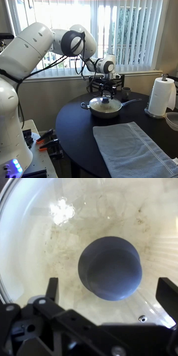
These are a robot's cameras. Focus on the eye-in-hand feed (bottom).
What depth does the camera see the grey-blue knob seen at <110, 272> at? About 17.0 cm.
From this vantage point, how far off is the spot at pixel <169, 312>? About 14.7 cm.
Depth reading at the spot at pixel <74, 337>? About 8.1 cm.
